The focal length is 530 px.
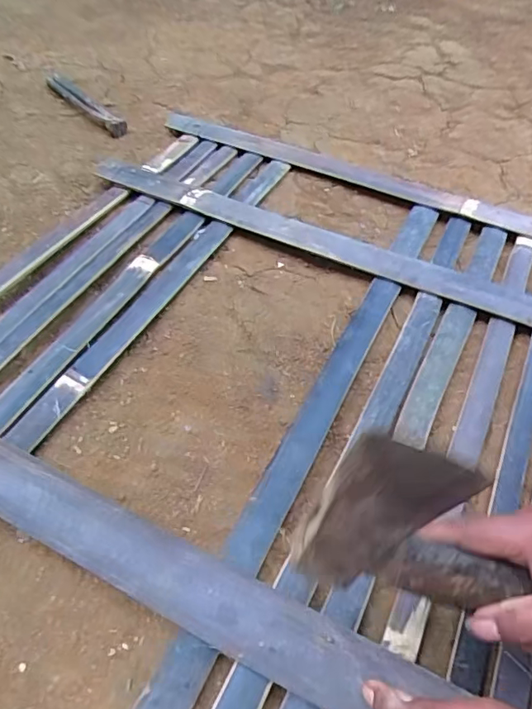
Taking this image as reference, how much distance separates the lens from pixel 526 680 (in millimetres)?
350

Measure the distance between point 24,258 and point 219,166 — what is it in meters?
0.300

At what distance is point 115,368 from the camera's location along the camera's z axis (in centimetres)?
52.8

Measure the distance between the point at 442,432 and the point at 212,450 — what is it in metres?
0.212

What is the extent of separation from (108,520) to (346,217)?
0.487 meters

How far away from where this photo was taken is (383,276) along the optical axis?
0.597 meters

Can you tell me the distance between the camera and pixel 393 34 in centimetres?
105.3

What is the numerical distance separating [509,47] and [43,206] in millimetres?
958

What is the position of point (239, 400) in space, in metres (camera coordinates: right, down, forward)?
(-0.026, 0.044, 0.508)

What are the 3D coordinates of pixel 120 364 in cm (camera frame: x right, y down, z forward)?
(-14.7, 1.0, 53.3)

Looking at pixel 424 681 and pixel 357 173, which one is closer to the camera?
pixel 424 681

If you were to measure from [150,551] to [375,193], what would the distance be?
0.541 metres

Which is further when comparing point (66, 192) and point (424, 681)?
point (66, 192)

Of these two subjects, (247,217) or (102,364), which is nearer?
(102,364)

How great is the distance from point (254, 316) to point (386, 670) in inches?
13.75

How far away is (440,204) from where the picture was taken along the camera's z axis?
0.687m

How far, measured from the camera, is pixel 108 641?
14.70 inches

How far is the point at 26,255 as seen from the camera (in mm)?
608

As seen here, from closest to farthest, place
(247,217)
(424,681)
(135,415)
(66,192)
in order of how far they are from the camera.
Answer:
(424,681), (135,415), (247,217), (66,192)

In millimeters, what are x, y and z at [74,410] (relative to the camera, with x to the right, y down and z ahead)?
(-179, 52, 494)

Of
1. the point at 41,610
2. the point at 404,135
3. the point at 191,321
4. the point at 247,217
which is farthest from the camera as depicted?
the point at 404,135

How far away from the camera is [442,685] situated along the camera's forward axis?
338mm

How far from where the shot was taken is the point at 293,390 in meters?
0.518
